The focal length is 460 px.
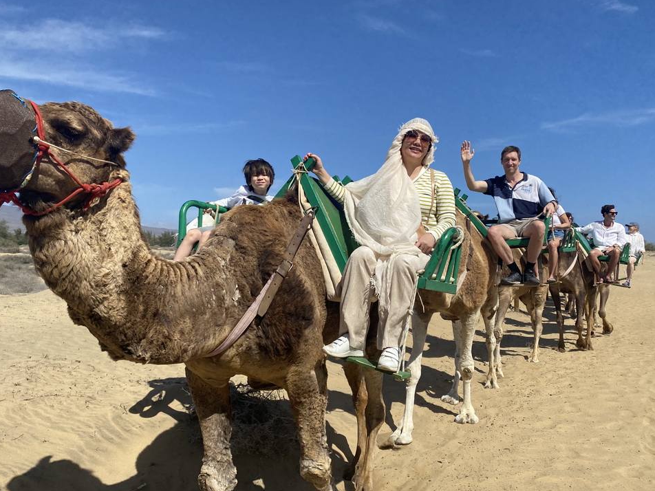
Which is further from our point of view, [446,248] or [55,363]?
[55,363]

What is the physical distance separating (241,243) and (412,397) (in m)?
3.48

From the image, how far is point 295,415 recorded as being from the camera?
3.14m

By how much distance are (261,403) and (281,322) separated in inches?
122

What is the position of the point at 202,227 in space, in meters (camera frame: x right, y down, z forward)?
(-1.12, -0.16, 4.15)

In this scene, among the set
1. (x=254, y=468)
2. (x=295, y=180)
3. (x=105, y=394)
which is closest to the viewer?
(x=295, y=180)

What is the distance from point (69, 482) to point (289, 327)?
2.94m

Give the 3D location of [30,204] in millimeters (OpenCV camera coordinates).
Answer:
(-1311, -181, 2054)

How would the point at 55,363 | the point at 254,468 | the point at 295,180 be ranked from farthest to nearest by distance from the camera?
the point at 55,363
the point at 254,468
the point at 295,180

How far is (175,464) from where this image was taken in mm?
4604

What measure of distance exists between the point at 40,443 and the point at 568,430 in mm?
5584

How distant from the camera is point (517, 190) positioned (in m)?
6.58

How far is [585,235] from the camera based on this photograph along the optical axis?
1266 centimetres

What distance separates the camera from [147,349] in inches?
89.8

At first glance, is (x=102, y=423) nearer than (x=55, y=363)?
Yes

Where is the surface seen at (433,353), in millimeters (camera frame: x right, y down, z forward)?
(2336, 2364, 9975)

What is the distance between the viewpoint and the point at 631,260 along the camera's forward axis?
1125 cm

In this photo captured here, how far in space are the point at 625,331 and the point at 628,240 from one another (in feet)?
8.22

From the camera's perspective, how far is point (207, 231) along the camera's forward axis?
3.69 metres

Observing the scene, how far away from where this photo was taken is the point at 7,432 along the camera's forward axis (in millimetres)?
4663

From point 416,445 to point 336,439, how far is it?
3.03 feet

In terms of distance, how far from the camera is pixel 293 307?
2865mm

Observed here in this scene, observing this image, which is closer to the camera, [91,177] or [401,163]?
[91,177]
